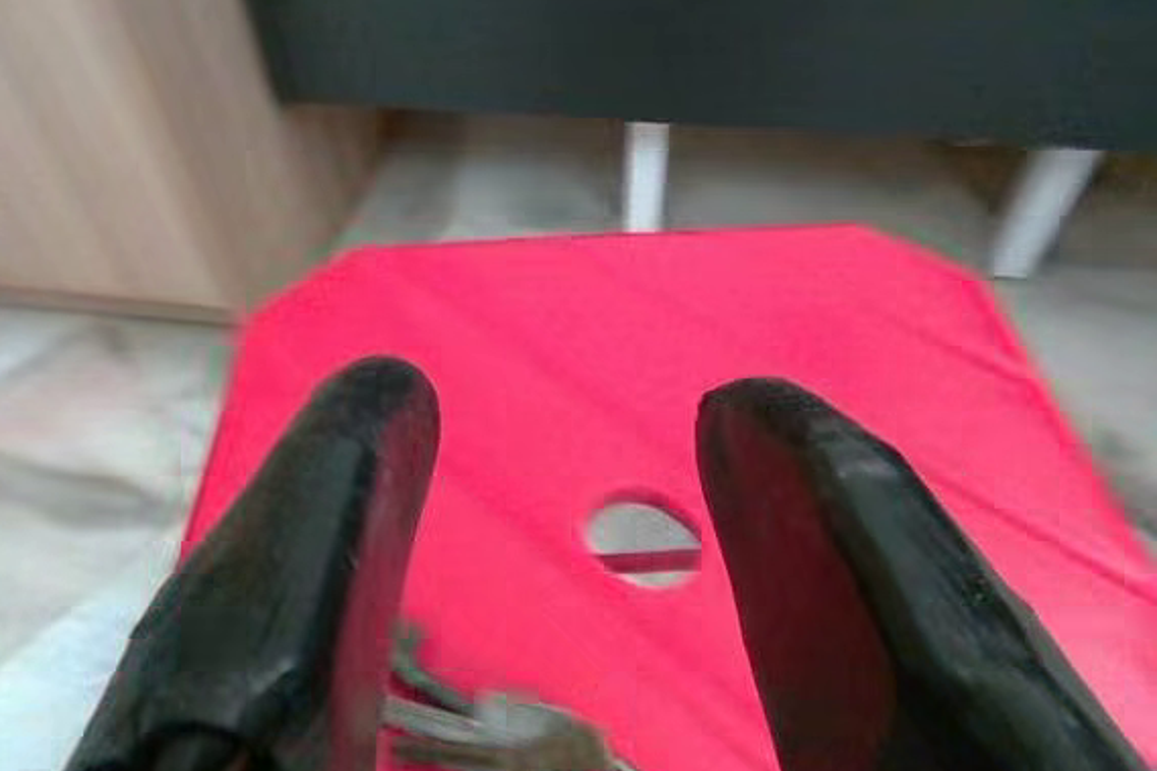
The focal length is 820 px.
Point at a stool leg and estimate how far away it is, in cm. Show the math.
Position in the image: (1056, 175)
Opposite edges: (1013, 193), (1061, 222)
Apparent span = √((1061 − 1013)² + (222 − 193)²) = 56 px
Physical span ≈ 5.8 cm
Depth = focal length × physical span ÷ apparent span = 820 × 5.8 ÷ 56 = 84.9 cm
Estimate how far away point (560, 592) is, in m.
0.210
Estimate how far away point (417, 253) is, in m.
0.304
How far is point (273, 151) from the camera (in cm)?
80.2
